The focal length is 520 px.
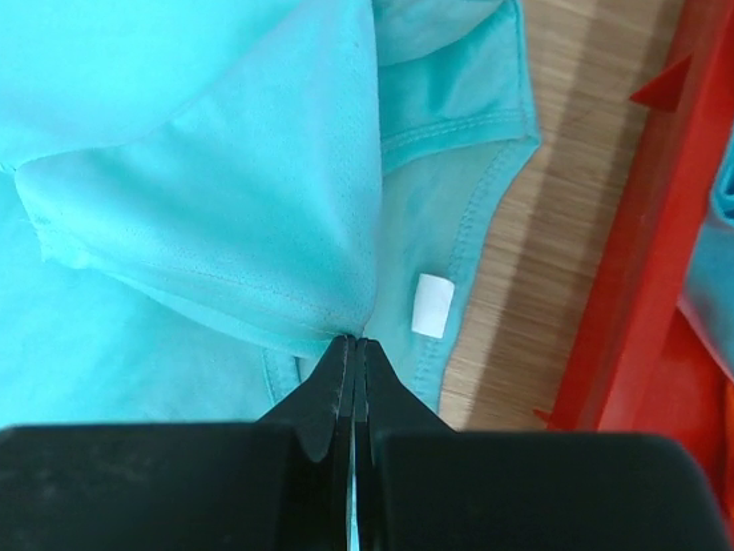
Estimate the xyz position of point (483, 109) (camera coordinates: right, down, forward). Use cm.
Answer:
(5.2, -7.3, 23.2)

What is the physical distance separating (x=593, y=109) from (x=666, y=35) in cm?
4.8

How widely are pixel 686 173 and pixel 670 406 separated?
4.93 inches

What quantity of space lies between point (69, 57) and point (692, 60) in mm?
252

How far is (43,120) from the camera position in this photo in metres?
0.234

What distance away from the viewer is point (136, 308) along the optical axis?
0.235 m

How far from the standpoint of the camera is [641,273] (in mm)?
162

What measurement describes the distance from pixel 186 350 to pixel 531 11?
220 millimetres

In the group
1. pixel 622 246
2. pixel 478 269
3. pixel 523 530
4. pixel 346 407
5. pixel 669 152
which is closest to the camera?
pixel 523 530

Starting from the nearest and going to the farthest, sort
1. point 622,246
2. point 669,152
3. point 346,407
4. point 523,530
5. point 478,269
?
point 523,530, point 346,407, point 669,152, point 622,246, point 478,269

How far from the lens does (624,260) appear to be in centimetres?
21.2

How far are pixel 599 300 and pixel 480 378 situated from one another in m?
0.062

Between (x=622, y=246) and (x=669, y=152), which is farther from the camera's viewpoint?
(x=622, y=246)

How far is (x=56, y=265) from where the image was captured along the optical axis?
0.773ft

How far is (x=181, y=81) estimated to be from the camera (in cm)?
23.6

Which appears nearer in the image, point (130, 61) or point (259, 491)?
point (259, 491)

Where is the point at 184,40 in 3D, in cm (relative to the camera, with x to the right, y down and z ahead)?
(-8.3, -10.6, 23.7)

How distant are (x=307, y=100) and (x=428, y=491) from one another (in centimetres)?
16.4

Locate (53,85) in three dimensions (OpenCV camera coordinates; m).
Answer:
(-0.142, -0.086, 0.236)

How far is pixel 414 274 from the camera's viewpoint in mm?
235

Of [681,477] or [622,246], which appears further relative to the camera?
[622,246]

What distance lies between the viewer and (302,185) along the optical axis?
0.569 ft

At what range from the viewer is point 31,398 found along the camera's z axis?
0.771 ft
